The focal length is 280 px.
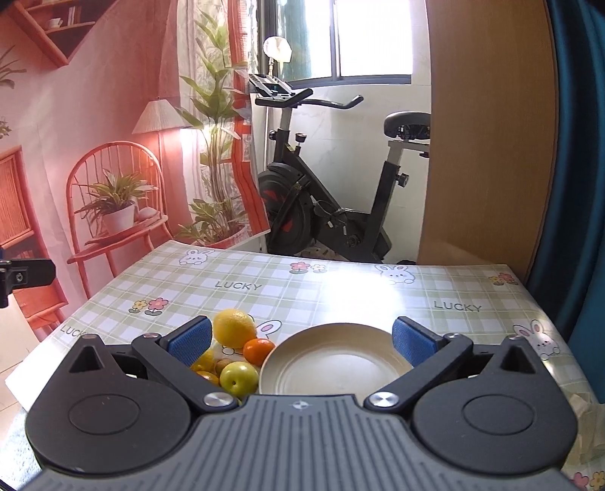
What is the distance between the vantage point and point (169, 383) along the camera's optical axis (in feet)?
0.199

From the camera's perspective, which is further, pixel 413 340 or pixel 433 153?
pixel 433 153

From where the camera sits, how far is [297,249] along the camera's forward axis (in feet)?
4.811

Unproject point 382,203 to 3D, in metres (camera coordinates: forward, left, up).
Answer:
(1.090, -0.327, 0.184)

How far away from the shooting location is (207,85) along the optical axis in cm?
101.4

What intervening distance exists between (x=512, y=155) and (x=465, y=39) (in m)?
0.293

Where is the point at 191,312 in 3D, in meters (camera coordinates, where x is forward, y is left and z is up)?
(0.463, 0.192, -0.110)

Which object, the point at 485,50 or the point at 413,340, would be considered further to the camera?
the point at 485,50

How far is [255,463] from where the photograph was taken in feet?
0.125

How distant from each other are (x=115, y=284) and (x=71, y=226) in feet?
1.435

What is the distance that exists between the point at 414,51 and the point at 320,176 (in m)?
0.875

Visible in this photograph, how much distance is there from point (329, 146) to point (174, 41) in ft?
3.189

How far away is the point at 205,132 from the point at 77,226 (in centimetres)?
66.0

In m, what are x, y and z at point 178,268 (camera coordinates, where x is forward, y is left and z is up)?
(0.605, 0.280, -0.044)

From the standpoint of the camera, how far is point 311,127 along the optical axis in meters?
1.489

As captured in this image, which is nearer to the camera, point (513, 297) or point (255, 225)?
point (513, 297)

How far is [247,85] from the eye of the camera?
1147 mm

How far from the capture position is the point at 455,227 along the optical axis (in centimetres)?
63.5

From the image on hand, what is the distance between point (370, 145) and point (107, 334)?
53.17 inches

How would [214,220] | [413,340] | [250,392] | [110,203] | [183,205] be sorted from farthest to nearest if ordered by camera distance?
1. [214,220]
2. [183,205]
3. [110,203]
4. [250,392]
5. [413,340]

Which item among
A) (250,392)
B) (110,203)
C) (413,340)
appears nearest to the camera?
(413,340)

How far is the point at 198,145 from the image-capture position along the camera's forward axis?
3.594 feet

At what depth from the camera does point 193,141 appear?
41.95 inches
